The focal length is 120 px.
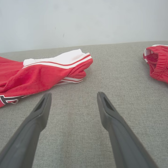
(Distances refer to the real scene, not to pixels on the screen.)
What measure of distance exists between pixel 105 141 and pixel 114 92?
0.098 meters

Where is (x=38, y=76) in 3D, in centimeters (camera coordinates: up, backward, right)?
(1.6, -22.1, -9.0)

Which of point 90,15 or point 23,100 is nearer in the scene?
point 23,100

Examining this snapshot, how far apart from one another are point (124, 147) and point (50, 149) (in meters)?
0.140

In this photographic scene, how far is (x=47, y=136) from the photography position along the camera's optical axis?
0.175 meters

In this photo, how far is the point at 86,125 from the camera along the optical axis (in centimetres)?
18.4

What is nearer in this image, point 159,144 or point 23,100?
point 159,144

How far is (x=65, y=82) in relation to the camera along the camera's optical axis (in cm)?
25.0

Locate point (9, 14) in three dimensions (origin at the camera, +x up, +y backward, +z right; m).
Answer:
(0.315, -0.512, -0.336)

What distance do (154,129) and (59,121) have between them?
15.3cm

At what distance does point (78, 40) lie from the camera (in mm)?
579

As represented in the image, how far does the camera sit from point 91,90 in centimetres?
23.7

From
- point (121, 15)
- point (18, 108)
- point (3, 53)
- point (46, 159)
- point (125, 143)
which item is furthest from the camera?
point (121, 15)

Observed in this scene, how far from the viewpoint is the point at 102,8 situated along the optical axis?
49.7 cm

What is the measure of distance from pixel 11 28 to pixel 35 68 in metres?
0.479

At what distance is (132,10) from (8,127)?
0.594m

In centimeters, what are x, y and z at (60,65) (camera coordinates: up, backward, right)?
(3.8, -23.7, -4.8)

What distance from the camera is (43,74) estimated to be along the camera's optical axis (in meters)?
0.224

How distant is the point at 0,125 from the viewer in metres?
0.193

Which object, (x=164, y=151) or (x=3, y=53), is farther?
(x=3, y=53)

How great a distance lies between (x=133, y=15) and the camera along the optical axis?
1.670ft

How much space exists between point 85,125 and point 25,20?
1.863 feet

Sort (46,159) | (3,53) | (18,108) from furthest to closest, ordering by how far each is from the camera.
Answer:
(3,53)
(18,108)
(46,159)
